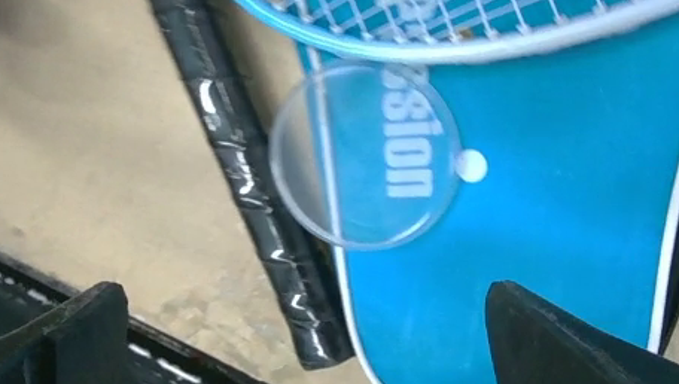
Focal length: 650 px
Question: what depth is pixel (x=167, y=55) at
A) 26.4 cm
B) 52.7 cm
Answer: A

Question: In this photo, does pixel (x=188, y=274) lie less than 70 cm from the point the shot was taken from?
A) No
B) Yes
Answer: B

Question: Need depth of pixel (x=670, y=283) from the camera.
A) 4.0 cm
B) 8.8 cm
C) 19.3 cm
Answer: C

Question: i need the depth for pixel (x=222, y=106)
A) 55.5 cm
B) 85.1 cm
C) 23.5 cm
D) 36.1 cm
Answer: C

